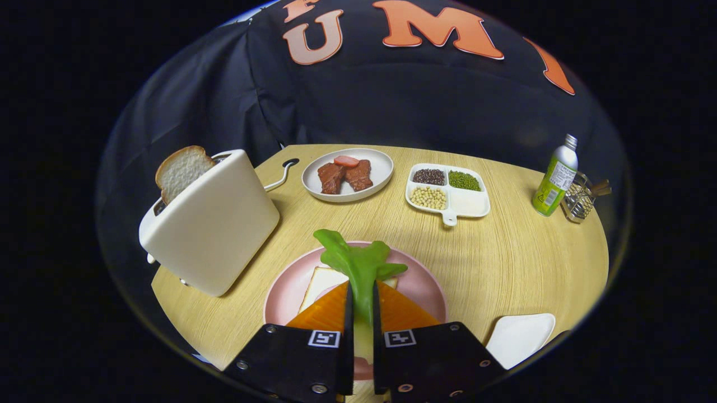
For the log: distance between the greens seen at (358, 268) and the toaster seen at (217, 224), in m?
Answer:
roughly 0.191 meters
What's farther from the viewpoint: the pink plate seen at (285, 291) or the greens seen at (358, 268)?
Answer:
The pink plate is further away.
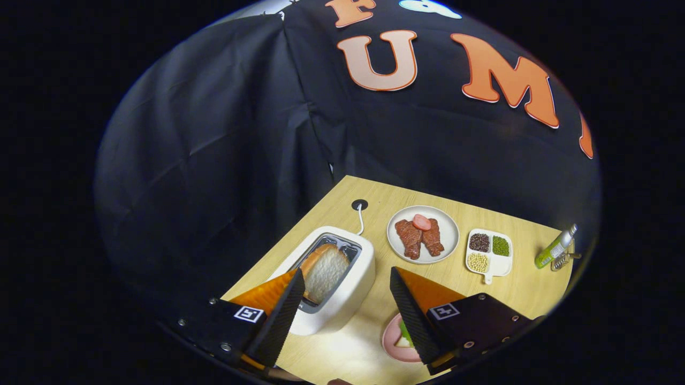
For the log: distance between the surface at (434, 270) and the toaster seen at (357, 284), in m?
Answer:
roughly 0.253 meters
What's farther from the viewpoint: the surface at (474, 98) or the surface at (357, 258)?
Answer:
The surface at (474, 98) is further away.
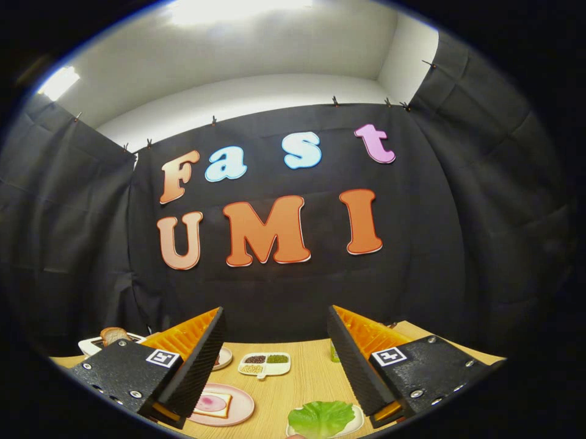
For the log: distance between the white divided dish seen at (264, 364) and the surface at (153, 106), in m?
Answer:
roughly 2.758 meters
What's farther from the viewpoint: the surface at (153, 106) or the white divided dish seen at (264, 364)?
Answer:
The surface at (153, 106) is further away.
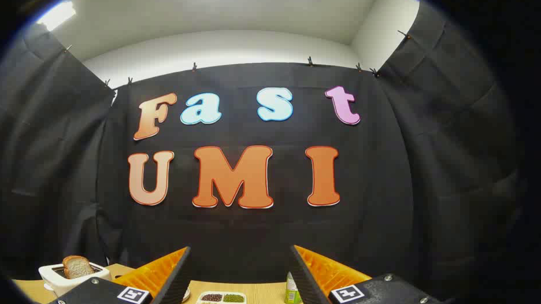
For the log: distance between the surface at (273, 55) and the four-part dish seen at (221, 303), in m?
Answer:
roughly 1.946 meters
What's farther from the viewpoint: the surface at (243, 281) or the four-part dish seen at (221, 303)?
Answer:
The surface at (243, 281) is further away.
